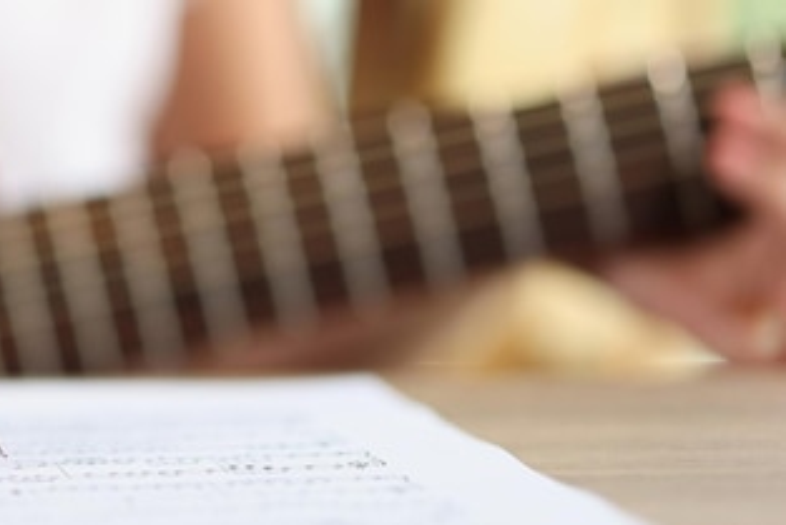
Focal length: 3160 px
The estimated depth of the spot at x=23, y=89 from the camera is one hundred eleven centimetres.
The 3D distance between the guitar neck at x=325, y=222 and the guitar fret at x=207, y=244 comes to four centimetres.
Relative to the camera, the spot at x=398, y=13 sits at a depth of one hundred twenty-six centimetres.
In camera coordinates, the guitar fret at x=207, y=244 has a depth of ninety-four centimetres.
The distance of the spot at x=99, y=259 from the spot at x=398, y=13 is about thirty-seven centimetres.
